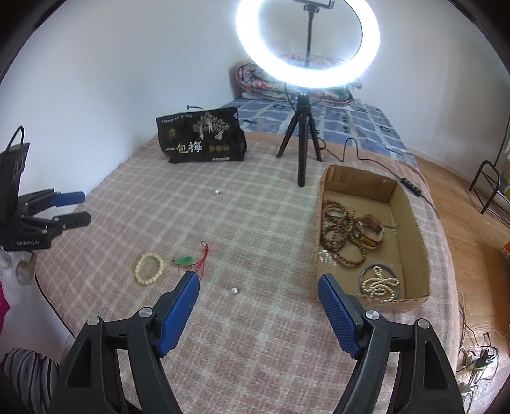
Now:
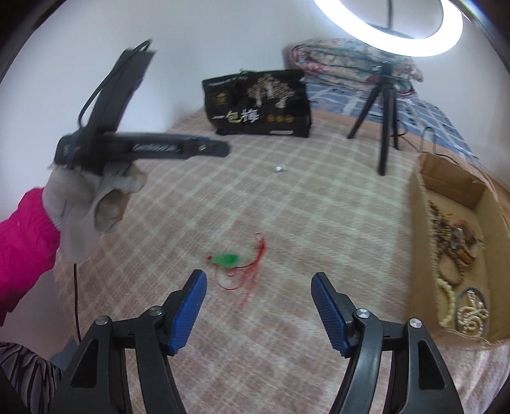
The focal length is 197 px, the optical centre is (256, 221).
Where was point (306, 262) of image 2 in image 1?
[236, 256]
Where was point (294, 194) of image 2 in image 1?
[228, 211]
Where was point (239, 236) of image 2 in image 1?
[191, 244]
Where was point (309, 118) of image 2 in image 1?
[244, 143]
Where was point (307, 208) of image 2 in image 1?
[237, 220]
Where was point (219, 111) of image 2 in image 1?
[171, 144]
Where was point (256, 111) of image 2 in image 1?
[200, 143]
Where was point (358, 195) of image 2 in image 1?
[277, 206]
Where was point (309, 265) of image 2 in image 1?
[238, 258]
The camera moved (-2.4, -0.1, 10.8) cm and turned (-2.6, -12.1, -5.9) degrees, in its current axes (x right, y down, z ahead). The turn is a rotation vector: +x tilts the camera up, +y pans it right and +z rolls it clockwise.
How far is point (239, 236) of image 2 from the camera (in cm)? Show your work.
In image 1: (191, 244)
Lens distortion: small
Without the rotation = (191, 244) rotated by (2.6, 12.1, 5.9) degrees = (233, 230)
Parallax in x = 233 - 239 = -6 px, too small to triangulate
Estimated depth: about 22.8 cm
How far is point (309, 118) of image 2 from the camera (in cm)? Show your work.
In image 1: (244, 143)
Lens distortion: too large to triangulate
Estimated depth: about 36.2 cm
